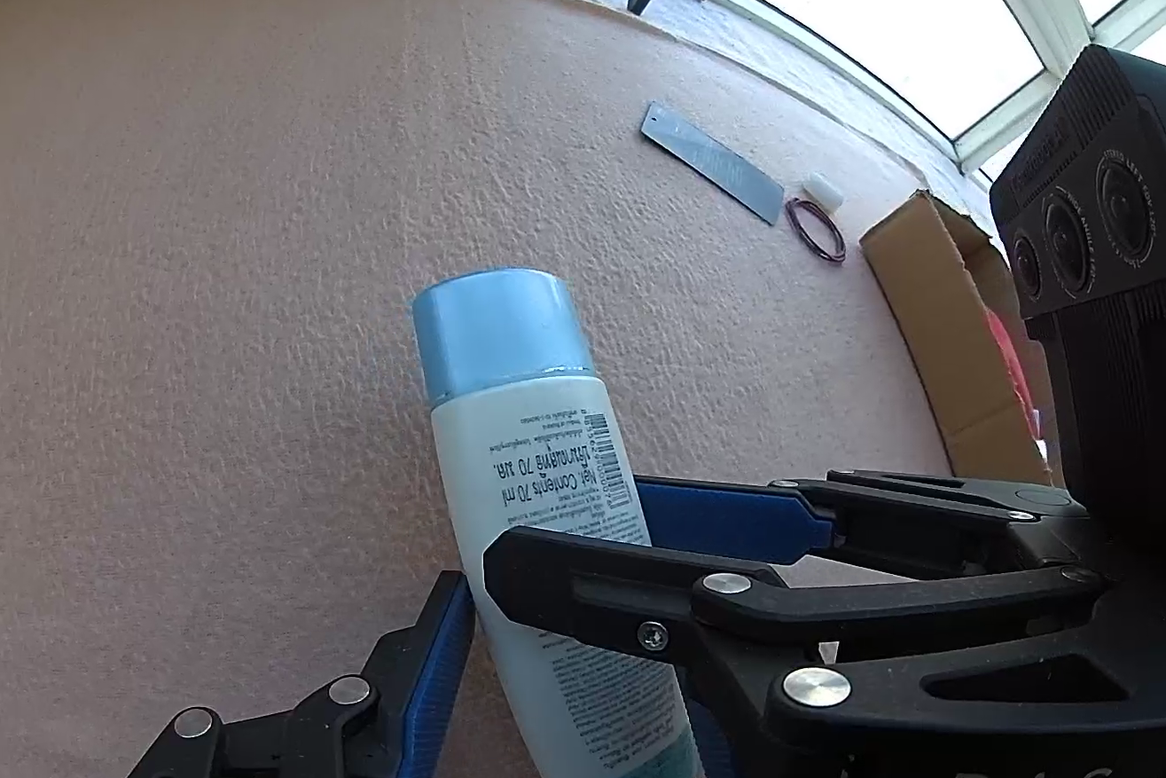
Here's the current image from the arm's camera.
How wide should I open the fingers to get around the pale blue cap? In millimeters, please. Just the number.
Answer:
39
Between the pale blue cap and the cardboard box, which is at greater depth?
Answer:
cardboard box
